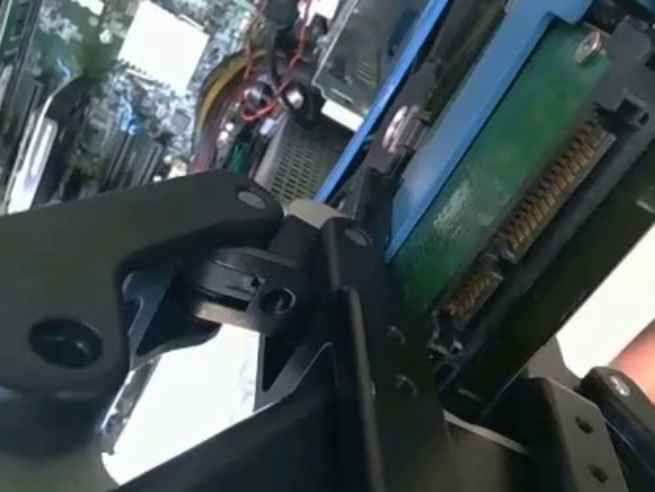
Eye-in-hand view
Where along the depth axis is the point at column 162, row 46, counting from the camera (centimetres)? I'd say 41 centimetres.
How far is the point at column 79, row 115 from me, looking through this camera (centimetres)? Close to 42 centimetres.
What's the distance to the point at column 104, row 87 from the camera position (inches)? That's 17 inches.
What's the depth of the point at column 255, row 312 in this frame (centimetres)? That's 11 centimetres.
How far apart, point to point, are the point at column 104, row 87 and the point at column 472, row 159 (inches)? Looks like 15 inches.
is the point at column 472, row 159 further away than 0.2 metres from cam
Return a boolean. false
